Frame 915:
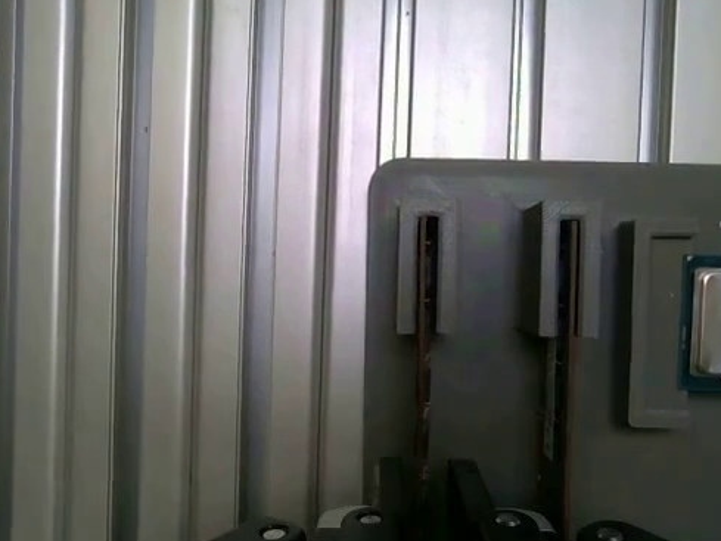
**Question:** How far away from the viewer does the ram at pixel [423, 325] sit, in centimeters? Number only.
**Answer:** 15.1

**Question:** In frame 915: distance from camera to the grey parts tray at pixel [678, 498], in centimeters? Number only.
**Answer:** 16.3

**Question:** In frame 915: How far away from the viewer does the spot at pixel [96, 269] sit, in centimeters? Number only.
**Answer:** 18.1

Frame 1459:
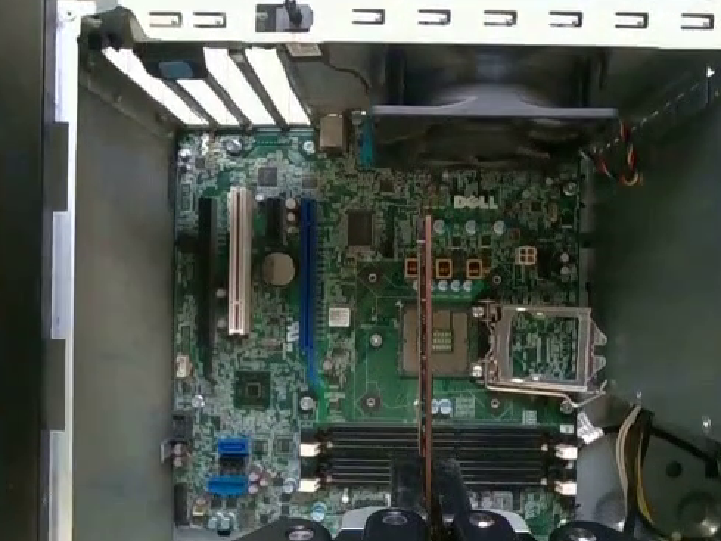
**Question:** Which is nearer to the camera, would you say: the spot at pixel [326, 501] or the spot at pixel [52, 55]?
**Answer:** spot at pixel [52, 55]

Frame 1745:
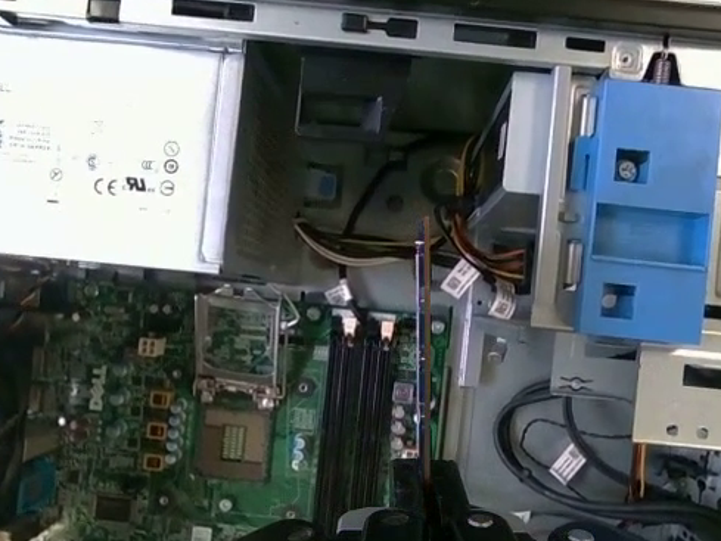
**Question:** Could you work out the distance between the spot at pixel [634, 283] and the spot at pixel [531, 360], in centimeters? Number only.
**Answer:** 17.4

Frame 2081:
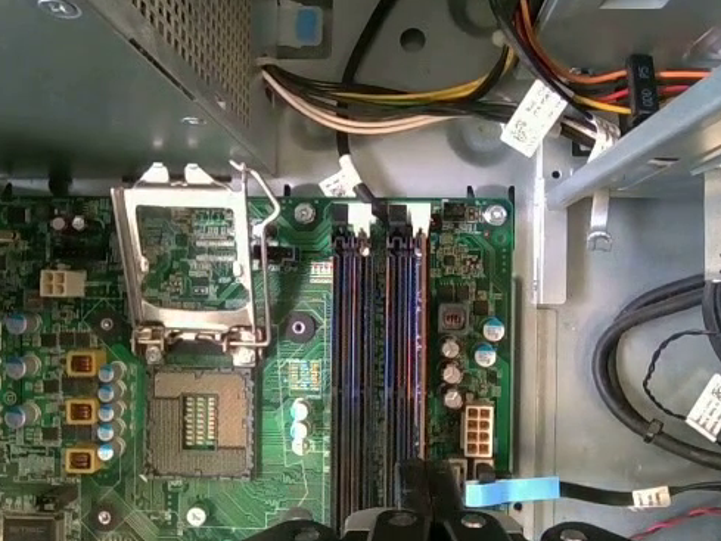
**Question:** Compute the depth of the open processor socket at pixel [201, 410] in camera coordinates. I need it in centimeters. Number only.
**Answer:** 22.4

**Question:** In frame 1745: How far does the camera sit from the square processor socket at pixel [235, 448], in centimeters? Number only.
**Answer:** 33.9

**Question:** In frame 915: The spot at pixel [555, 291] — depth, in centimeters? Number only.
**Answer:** 14.7

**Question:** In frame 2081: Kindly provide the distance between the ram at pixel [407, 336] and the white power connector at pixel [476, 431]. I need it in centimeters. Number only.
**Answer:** 4.2

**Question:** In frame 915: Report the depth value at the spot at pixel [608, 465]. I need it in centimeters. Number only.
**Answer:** 16.4

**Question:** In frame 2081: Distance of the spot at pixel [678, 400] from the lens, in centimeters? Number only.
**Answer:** 22.4

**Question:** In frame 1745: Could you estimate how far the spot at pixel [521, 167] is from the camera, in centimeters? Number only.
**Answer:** 19.5

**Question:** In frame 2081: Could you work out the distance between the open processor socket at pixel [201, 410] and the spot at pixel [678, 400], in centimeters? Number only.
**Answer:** 18.8

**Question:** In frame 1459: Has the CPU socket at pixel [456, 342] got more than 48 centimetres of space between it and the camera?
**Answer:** nope

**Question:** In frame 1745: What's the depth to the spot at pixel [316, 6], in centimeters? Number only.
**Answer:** 19.3

